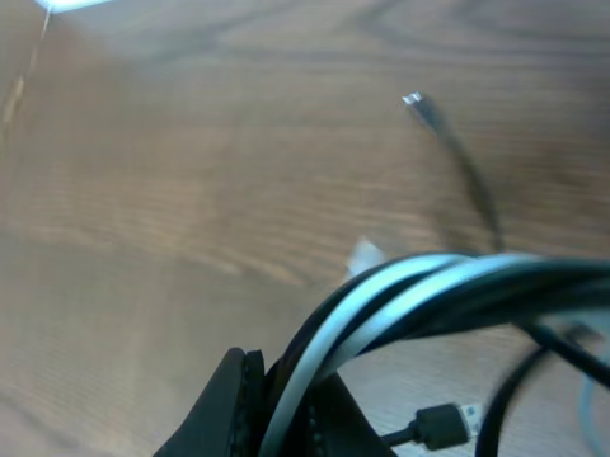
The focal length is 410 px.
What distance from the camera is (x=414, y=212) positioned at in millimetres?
324

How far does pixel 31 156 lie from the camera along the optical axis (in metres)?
0.533

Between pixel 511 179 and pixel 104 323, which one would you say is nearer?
pixel 511 179

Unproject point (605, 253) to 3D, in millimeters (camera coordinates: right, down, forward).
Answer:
(190, 16, 273)

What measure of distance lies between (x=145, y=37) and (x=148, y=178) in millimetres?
202

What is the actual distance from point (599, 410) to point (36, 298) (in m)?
0.525

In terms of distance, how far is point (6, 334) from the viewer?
17.95 inches

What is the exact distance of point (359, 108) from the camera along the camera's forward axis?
1.200ft

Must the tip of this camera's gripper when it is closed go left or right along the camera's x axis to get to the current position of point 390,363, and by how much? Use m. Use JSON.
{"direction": "right", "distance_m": 0.069}

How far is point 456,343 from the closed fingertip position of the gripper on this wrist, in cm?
22.8

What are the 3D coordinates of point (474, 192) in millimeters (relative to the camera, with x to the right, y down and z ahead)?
(124, -27, 311)

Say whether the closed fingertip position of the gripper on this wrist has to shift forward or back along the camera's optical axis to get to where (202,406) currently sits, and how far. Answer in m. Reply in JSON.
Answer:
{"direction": "back", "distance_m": 0.030}

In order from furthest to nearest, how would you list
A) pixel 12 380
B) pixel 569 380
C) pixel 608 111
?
1. pixel 12 380
2. pixel 608 111
3. pixel 569 380

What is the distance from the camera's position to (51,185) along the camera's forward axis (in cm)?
50.0

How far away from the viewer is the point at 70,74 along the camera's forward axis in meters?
0.550

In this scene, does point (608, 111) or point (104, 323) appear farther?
point (104, 323)

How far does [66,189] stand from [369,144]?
0.372m

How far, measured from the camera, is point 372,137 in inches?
13.94

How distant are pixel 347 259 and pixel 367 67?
0.175 meters

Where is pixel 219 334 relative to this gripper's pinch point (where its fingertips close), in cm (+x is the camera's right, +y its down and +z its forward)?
(-6.8, 5.9, 26.2)

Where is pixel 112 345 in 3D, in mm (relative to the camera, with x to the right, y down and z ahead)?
(-191, 117, 396)

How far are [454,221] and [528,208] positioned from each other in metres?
0.048

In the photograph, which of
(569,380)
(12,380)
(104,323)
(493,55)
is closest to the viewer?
(569,380)

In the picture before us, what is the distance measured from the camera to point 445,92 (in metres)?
0.340

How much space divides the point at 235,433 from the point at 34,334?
483 millimetres

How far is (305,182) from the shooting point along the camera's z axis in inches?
14.43

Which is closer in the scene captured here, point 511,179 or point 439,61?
point 511,179
